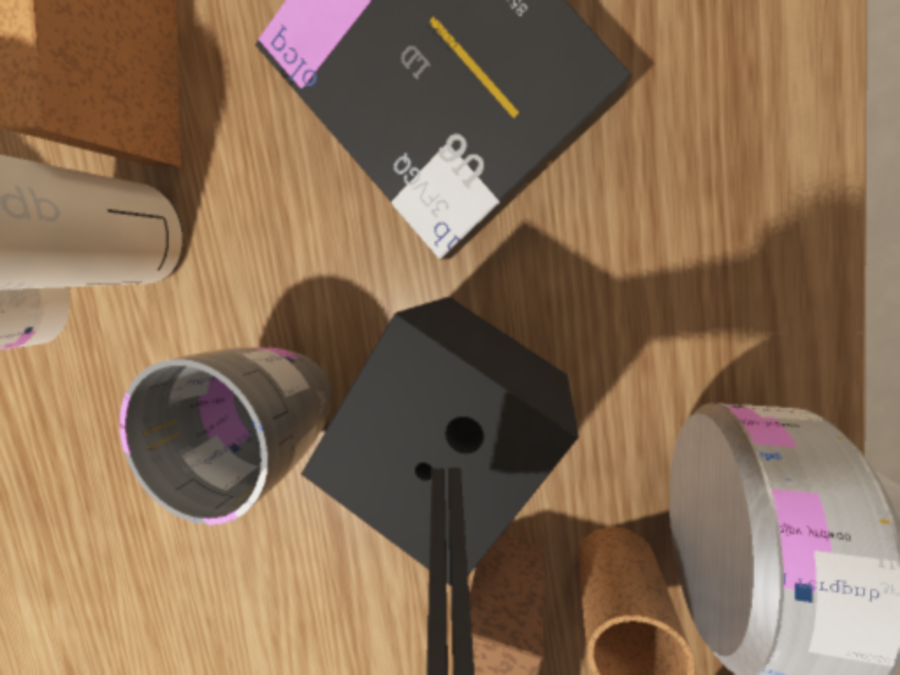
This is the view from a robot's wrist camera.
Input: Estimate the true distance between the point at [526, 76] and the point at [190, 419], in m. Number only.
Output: 0.208
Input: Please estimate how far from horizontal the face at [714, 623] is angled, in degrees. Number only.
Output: 90
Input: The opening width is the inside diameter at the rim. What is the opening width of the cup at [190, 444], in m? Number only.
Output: 0.063
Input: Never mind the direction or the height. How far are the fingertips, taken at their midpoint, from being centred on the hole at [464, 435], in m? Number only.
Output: 0.008
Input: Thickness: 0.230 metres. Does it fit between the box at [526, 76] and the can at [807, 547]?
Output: No.
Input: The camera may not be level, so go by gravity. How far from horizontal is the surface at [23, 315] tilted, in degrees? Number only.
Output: 90
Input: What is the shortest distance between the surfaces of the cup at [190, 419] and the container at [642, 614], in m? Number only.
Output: 0.133
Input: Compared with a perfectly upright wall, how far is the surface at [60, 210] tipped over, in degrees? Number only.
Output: 0
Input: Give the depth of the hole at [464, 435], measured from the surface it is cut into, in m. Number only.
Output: 0.015
